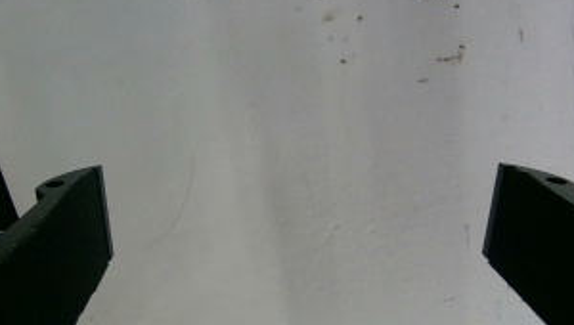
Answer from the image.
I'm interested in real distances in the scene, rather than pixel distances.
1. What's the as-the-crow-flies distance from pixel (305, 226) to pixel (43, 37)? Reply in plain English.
The distance from pixel (305, 226) to pixel (43, 37) is 0.16 metres.
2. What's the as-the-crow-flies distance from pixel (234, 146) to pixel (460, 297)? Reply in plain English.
The distance from pixel (234, 146) to pixel (460, 297) is 0.15 metres.
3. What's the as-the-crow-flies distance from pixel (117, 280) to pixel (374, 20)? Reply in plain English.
The distance from pixel (117, 280) to pixel (374, 20) is 0.19 metres.
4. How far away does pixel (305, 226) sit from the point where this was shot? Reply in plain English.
The estimated depth of pixel (305, 226) from the camera is 0.23 metres.
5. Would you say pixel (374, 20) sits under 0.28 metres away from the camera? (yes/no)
Yes.
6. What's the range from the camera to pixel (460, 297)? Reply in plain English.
Seen from the camera, pixel (460, 297) lies at a depth of 0.25 metres.
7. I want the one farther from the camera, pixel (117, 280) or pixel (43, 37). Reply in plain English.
Between pixel (117, 280) and pixel (43, 37), the more distant from the lens is pixel (117, 280).
